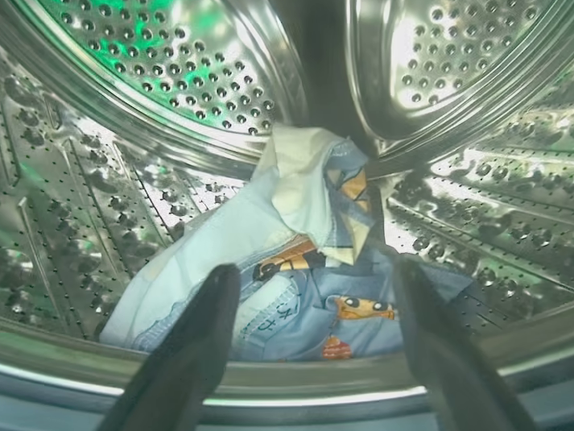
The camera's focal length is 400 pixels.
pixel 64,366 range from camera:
18.4 centimeters
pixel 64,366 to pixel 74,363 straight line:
0.5 centimeters
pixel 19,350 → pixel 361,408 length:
15.1 centimeters
